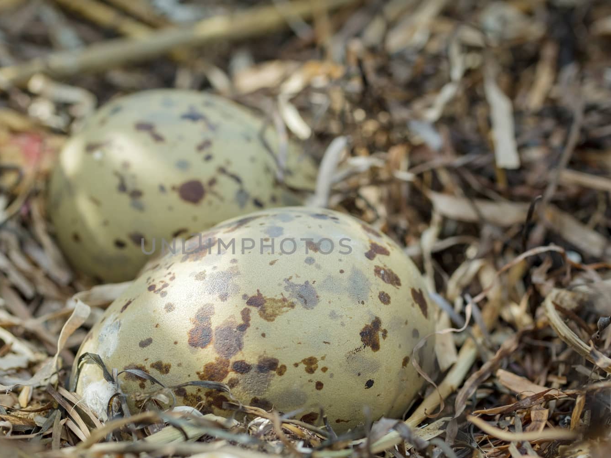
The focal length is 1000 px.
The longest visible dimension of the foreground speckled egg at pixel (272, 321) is 6.5 cm.
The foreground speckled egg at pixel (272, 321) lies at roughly 18.6 cm from the camera.
